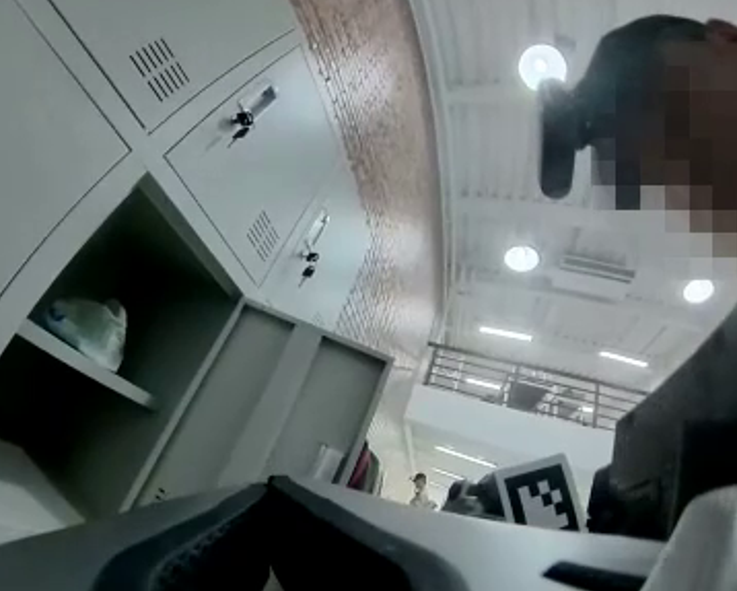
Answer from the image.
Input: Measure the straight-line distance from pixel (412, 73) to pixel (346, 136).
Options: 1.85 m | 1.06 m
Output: 1.85 m
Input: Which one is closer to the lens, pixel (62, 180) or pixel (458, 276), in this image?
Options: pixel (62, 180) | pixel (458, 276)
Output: pixel (62, 180)
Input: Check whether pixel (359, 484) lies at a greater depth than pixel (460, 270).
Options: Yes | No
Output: No
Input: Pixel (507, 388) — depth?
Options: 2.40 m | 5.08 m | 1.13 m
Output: 5.08 m
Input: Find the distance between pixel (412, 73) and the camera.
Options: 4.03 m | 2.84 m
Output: 2.84 m
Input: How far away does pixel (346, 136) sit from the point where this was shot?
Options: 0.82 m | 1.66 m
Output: 1.66 m
